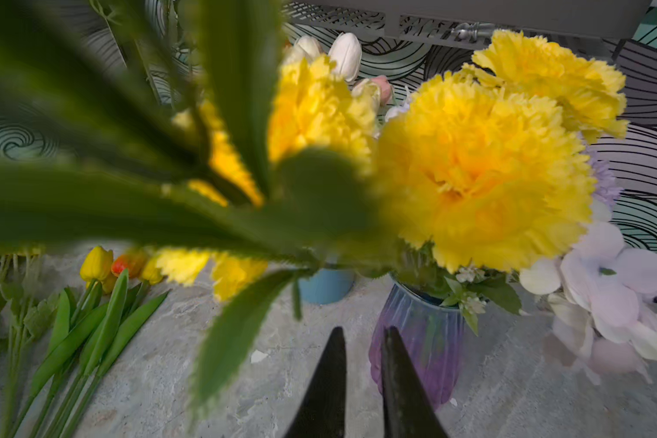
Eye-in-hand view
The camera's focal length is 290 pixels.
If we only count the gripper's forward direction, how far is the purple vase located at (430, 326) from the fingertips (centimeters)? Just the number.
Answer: 11.6
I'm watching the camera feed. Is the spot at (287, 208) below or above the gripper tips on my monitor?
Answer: above
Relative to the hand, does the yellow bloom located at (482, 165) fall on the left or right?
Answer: right
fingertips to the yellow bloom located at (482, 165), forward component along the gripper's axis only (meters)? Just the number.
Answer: 0.023
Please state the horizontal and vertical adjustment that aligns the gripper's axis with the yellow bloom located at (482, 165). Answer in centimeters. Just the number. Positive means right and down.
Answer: [3.9, -4.9]
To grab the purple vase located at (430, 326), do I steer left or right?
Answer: right
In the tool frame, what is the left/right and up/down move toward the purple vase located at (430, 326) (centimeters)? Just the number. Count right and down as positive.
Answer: [6.2, 13.9]
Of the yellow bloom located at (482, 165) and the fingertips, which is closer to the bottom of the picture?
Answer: the fingertips
